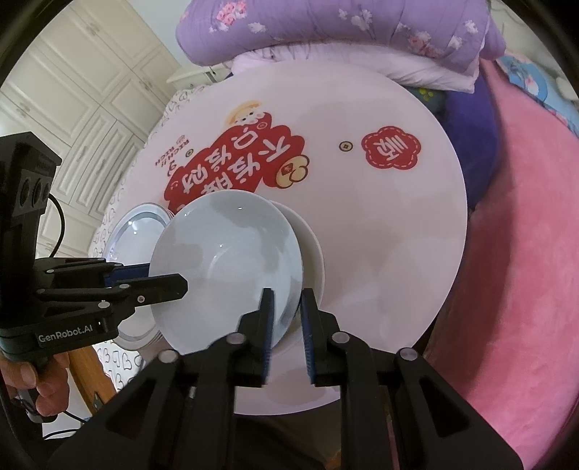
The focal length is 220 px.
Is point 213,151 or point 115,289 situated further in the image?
point 213,151

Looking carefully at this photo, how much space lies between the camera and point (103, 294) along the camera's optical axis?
0.083 meters

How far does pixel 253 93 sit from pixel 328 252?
0.301 meters

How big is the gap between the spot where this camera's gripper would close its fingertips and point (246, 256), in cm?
4.3

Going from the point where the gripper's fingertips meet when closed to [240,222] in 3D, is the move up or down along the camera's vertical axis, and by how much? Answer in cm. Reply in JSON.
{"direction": "up", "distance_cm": 4.7}

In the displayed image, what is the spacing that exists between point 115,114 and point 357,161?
179.5 centimetres

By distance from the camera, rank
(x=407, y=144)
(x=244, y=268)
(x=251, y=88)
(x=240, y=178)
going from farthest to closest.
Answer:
(x=251, y=88) > (x=240, y=178) > (x=407, y=144) > (x=244, y=268)

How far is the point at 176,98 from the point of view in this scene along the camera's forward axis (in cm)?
114.8

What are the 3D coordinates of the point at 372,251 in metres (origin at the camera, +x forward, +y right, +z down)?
(0.187, 0.078, 0.012)

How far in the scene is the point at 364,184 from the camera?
0.209 metres

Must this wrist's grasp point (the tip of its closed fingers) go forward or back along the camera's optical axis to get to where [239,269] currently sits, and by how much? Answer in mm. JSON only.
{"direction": "forward", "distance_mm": 22}

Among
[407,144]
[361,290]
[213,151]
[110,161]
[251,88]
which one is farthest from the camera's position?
[110,161]

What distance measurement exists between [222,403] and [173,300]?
109 mm

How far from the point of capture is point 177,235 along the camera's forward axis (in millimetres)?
143

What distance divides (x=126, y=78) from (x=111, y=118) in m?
0.341

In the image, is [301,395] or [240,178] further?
[240,178]

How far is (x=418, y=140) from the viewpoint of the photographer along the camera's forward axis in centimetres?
20.3

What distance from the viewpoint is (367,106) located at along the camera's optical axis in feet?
0.789

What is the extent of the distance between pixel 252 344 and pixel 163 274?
97 mm

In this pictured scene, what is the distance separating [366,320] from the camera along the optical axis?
6.72 inches

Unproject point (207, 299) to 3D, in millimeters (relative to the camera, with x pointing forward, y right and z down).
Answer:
(148, -55, 44)

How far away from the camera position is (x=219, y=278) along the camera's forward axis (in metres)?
0.152

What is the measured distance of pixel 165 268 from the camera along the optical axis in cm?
13.9

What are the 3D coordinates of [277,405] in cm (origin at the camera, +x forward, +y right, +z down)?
(16.5, -0.7, 15.6)

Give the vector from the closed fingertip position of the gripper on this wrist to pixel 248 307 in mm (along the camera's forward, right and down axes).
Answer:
(14, -26, 10)

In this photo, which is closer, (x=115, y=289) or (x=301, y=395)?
(x=115, y=289)

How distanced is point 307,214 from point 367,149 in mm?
101
